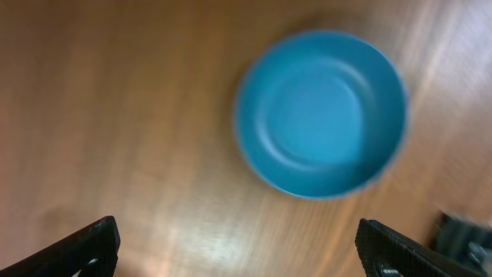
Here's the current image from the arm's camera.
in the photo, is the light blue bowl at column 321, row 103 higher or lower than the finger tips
higher

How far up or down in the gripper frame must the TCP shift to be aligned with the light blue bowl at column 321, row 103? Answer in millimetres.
down: 26

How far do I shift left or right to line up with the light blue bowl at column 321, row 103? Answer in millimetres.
right: 103

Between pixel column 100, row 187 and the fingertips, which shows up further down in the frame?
the fingertips

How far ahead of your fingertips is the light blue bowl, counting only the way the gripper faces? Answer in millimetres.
252

